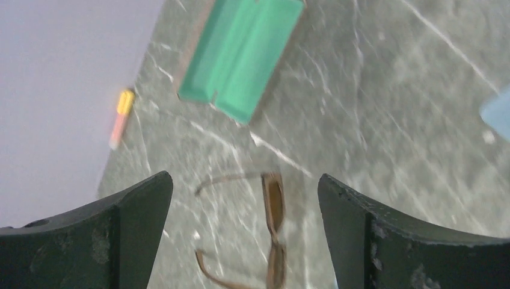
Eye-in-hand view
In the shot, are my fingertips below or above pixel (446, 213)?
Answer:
above
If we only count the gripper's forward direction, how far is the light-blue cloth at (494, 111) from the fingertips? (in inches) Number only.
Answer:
3.1
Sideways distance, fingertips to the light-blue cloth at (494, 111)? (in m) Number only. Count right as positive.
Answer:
0.205
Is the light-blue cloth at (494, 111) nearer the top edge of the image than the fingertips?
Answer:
yes
